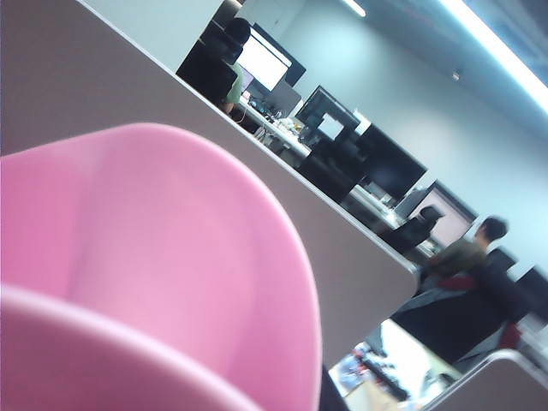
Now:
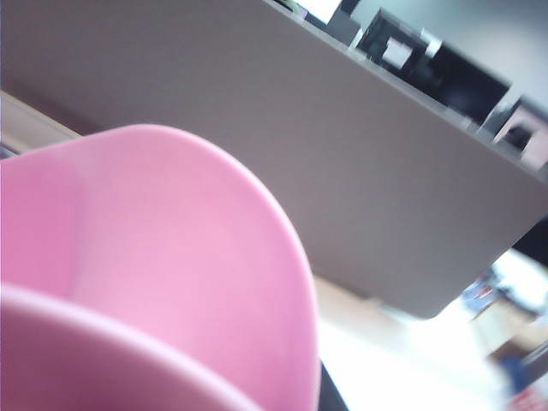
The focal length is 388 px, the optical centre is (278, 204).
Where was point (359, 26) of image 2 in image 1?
[300, 96]
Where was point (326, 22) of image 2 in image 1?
[270, 89]
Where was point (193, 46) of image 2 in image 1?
[98, 108]
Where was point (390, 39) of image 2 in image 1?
[326, 115]
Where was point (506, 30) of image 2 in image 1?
[428, 122]
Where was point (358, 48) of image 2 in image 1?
[297, 117]
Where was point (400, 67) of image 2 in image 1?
[333, 138]
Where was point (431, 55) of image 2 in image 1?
[360, 132]
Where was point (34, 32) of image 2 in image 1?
out of view
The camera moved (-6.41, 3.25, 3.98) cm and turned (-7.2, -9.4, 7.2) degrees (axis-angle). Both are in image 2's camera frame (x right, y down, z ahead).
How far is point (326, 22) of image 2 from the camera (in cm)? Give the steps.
In image 1: (270, 89)
Lens distortion: small
With the camera's turn undone = (270, 89) rotated by (7.2, 9.4, -7.2) degrees = (317, 31)
Disparity in x = 317 − 326 = -9 px, too small to triangulate
Depth ≈ 305.1 cm
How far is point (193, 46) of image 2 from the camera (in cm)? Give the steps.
In image 1: (98, 108)
Lens distortion: small
With the camera's turn undone = (98, 108) rotated by (7.2, 9.4, -7.2) degrees = (153, 81)
Disparity in x = 153 − 193 = -40 px
Pixels from centre = 153 − 278 = -125 px
Depth = (focal length × move right − pixels from centre × move ahead) / disparity = (388 × (-6.41) − (-125) × 3.98) / (-40) = (-2487.08 − (-497.5)) / (-40) = -1989.58 / (-40) = 49.7 cm
